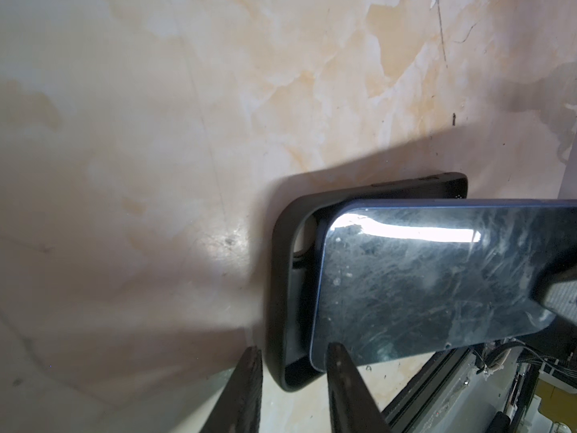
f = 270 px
Which is the more distant of the case at (285, 298) and the phone at (433, 284)? Tell me briefly.
The phone.
Give me the difference in range between the spot at (442, 397) and the spot at (163, 341), the first being farther. No need to be exact. Tell me briefly.
Close to 19 centimeters.
What is the direct line distance between the case at (285, 298) and the phone at (433, 284)? No need to be exact. Tell me briefly.
Best guess: 7 centimeters.
I want to know how far the spot at (388, 315) is from the camera. No need to be exact. Tell me briefly.
Around 11 centimeters.
With the spot at (98, 158) as zero, what's the depth of the spot at (529, 221)? No need to be exact. Tell me briefly.
Estimated 6 centimeters.
From the camera's point of view, which is nearer: the spot at (169, 55) or the spot at (475, 98)? Answer in a sentence.
The spot at (169, 55) is the nearer one.
